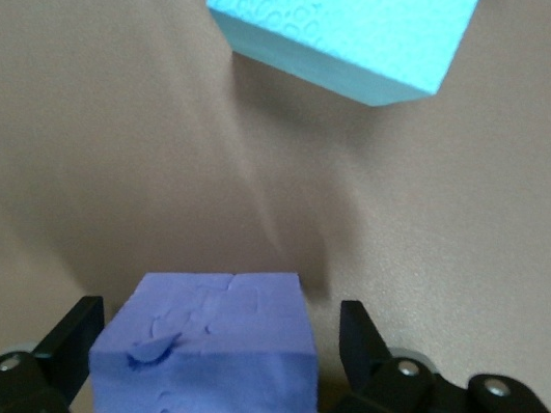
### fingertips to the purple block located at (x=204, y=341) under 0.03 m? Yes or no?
No.

